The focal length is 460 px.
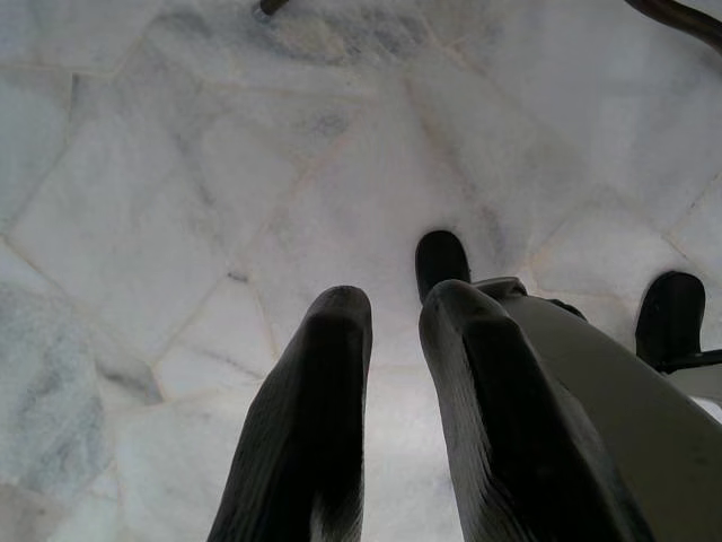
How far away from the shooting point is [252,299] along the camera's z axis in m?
0.677

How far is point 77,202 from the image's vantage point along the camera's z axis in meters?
0.700

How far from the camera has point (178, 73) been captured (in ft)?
2.181

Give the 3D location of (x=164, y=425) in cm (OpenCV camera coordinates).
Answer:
(-30.9, 24.1, 71.1)

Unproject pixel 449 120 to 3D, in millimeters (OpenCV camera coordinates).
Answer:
(117, -204, 631)

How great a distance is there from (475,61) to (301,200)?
0.304m

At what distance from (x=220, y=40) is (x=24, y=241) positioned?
436mm

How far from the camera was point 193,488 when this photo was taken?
71.5 cm

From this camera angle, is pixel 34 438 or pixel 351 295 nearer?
pixel 351 295

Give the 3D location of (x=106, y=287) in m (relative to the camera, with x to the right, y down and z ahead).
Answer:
(-0.395, 0.027, 0.704)

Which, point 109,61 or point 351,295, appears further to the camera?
point 109,61

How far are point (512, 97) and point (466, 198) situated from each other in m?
0.148

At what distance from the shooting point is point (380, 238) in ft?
2.134

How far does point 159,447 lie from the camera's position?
28.17 inches

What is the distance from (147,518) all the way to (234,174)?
56.1 centimetres

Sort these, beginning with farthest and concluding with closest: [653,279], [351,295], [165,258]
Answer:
[165,258], [653,279], [351,295]

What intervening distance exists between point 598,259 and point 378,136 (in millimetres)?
345

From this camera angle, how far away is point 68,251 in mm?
708

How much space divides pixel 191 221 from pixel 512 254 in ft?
1.523

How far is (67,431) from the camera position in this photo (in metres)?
0.734

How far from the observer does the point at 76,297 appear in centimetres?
71.3

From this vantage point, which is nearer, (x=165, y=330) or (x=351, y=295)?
(x=351, y=295)

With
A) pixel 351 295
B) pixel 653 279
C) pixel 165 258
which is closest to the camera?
pixel 351 295
